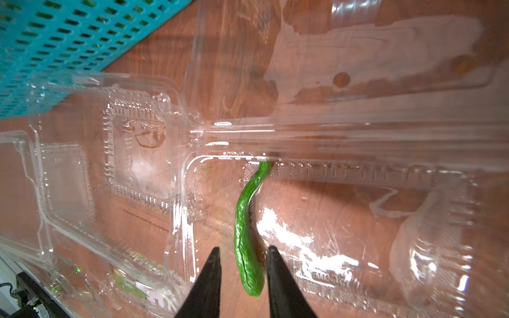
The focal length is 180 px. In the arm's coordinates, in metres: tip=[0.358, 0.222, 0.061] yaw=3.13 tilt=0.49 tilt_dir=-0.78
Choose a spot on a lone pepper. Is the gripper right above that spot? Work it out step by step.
Lone pepper: pixel (242, 229)
Going straight down, the gripper lands at: (272, 217)
Gap right in the picture ≈ -0.022 m
Gap up in the picture ≈ -0.009 m
Picture right, in the arm's axes = (cos(yaw), sin(yaw)) = (cos(3.13), sin(3.13)) = (-1.000, 0.012)
Picture up, in the arm's axes = (-sin(yaw), cos(yaw)) = (-0.012, -1.000)
Move = gap right × picture right + gap up × picture up = -0.022 × (-1.000, 0.012) + (-0.009) × (-0.012, -1.000) = (0.022, 0.009) m
New position = tip + move = (0.358, 0.222) + (0.022, 0.009) = (0.380, 0.231) m
Distance to move = √(0.022² + 0.009²) = 0.024 m
Lined up (within 0.02 m)? 0.024 ≥ 0.02, so no
